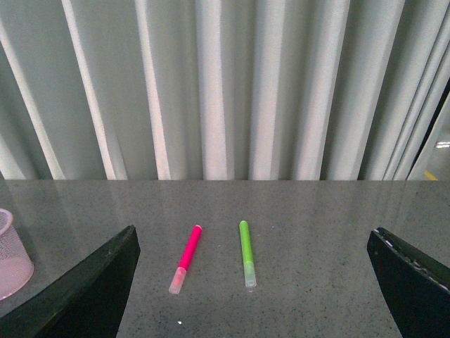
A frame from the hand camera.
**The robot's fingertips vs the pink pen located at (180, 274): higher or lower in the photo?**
Higher

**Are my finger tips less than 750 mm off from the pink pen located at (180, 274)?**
Yes

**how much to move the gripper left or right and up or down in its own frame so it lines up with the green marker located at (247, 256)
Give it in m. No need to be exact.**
0.03 m right, 0.26 m down

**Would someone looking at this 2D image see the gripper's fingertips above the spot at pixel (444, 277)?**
Yes

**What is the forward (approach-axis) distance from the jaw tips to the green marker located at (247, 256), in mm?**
Approximately 238 mm

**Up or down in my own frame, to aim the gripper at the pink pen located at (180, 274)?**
Down

